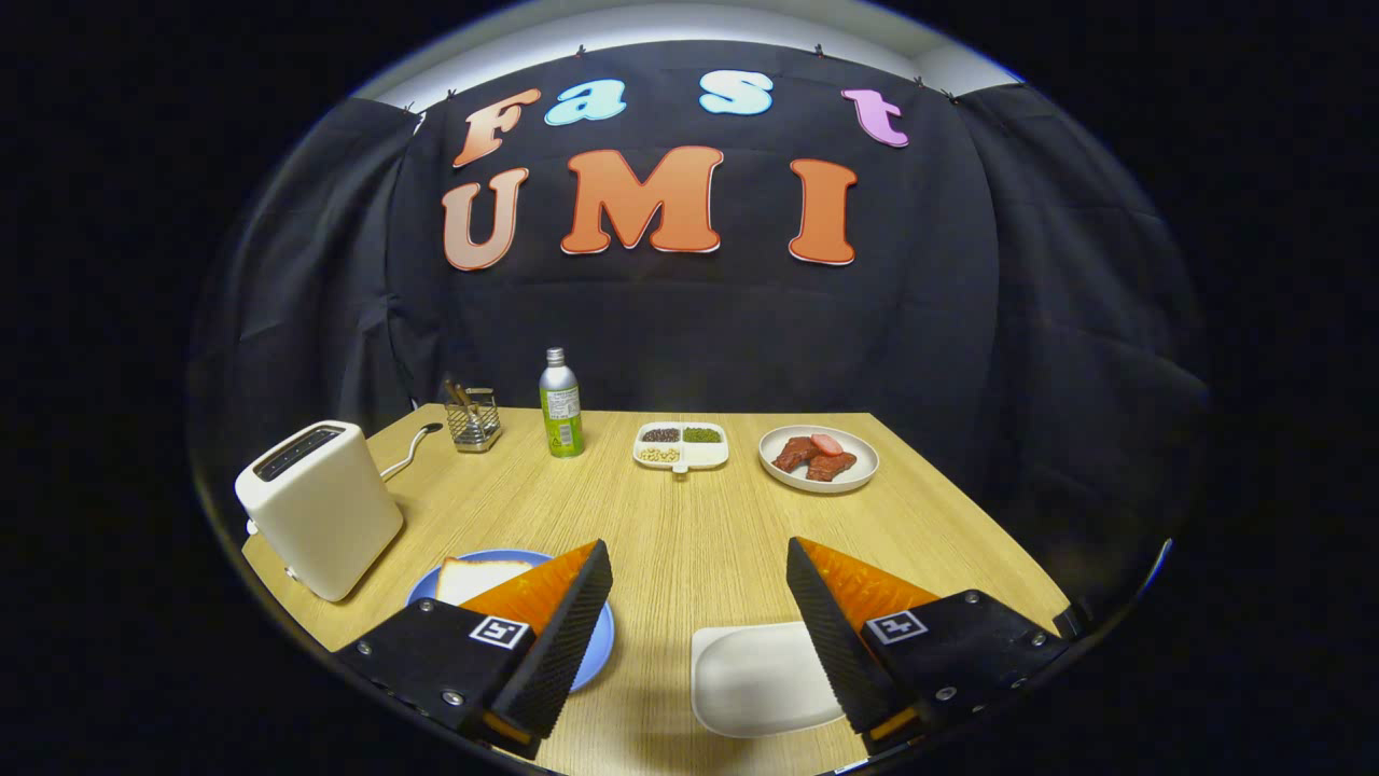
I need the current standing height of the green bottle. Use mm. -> 185 millimetres
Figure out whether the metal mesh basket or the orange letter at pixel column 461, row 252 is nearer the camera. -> the metal mesh basket
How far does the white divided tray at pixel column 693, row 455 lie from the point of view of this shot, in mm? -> 571 millimetres
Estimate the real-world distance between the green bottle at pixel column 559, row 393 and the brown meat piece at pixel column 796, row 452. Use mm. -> 396 millimetres
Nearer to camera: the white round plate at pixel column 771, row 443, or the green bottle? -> the green bottle
